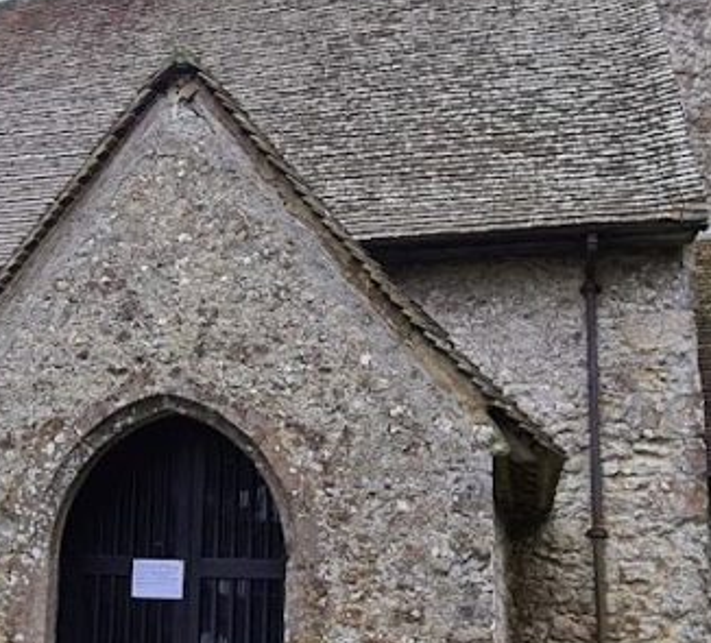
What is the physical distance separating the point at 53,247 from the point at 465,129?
543cm

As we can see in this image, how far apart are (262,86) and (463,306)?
464cm

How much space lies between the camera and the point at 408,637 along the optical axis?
6132mm

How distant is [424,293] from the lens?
10.1m

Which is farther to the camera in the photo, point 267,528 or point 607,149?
point 607,149

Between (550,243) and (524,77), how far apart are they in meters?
3.06

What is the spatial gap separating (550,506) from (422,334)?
270 cm

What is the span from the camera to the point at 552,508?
9149 millimetres

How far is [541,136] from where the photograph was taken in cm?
1082

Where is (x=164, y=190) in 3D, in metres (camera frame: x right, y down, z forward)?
(-1.41, -0.95, 7.32)

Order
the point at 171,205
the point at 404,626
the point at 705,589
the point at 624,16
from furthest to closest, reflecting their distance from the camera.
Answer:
the point at 624,16, the point at 705,589, the point at 171,205, the point at 404,626

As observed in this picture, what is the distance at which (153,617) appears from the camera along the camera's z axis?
7.08m

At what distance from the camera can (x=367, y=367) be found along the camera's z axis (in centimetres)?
662

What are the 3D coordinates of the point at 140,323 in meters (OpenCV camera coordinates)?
(-1.55, 0.02, 7.07)

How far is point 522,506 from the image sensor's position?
7.99m

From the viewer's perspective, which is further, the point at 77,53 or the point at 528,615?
the point at 77,53

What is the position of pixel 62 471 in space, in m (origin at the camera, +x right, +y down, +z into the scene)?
(-2.10, 1.08, 6.89)

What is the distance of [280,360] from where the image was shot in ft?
22.2

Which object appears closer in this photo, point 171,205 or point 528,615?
point 171,205

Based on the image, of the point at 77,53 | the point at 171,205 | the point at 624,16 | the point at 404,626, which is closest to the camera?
the point at 404,626

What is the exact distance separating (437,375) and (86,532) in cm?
297

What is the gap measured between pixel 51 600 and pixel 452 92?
765 cm

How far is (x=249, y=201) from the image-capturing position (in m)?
7.15
